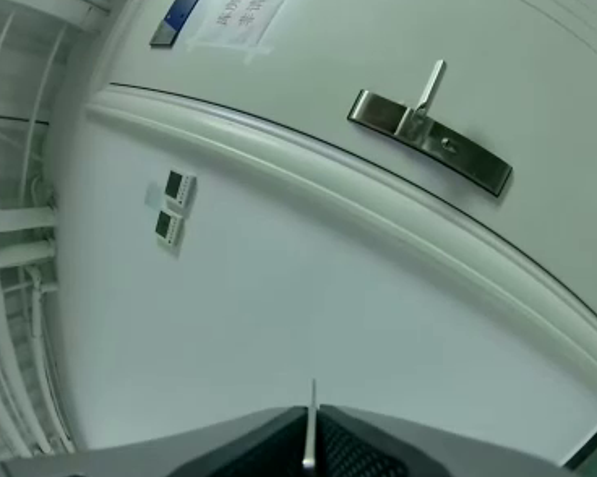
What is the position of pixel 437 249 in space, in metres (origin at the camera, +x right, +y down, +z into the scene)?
(0.255, 0.012, 0.413)

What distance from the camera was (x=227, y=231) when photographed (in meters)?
0.58

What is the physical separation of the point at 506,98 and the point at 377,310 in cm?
51.0

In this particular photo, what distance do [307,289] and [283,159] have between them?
0.28m

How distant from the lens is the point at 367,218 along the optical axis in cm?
44.9

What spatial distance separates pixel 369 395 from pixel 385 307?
8.88 inches

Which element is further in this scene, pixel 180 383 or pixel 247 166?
pixel 180 383

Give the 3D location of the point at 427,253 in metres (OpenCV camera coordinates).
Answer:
(0.236, 0.022, 0.415)

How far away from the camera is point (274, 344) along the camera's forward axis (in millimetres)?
554

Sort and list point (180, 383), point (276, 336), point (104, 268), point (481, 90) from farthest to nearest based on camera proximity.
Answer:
point (104, 268) → point (180, 383) → point (276, 336) → point (481, 90)

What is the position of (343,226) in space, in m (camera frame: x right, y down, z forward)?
(0.089, -0.026, 0.489)

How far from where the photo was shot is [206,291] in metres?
0.61

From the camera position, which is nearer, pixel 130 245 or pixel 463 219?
pixel 463 219

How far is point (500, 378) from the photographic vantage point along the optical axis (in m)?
0.38

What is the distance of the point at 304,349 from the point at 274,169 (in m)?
0.40

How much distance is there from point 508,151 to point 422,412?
596 mm

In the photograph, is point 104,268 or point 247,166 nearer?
point 247,166

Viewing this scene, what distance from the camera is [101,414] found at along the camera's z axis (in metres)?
0.95

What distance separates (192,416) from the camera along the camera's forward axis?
689 millimetres

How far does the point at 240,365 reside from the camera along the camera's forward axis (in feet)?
1.95

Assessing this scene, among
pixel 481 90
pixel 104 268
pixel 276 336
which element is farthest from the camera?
pixel 104 268

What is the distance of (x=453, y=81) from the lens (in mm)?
402

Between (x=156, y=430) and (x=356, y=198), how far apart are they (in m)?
1.21
